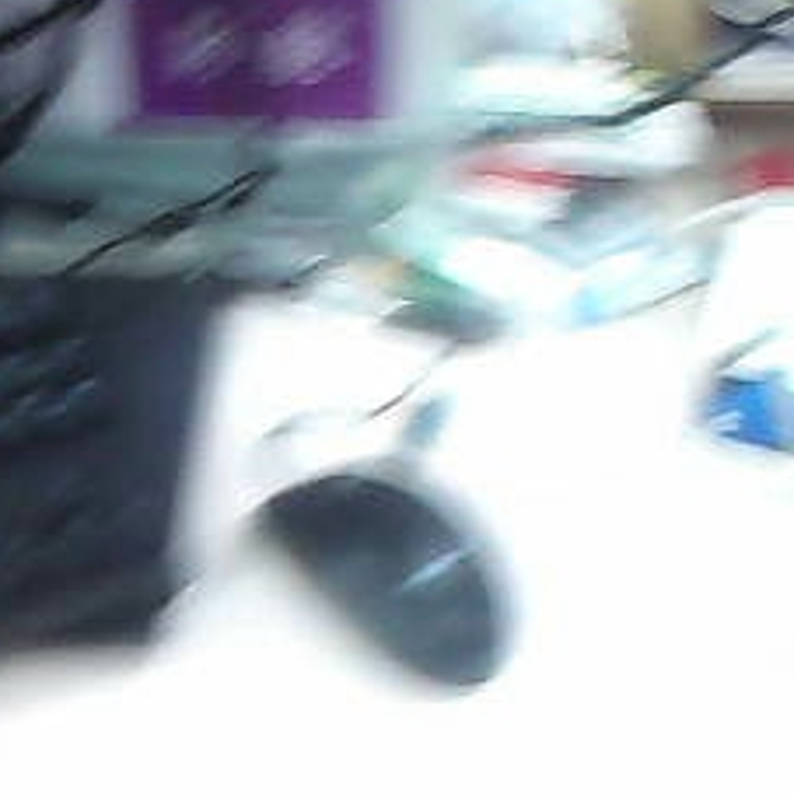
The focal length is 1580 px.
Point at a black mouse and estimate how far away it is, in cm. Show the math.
Pixel: (410, 571)
Edges: (319, 476), (500, 666)
Size in the image = sqrt((500 - 319)**2 + (666 - 476)**2) = 262 px
Physical size ~ 9.5 cm
Depth = focal length * physical size / size in the image = 1580 * 9.5 / 262 = 57.3 cm
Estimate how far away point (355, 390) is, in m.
0.649
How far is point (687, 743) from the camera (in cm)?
52.4
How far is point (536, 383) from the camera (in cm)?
66.5
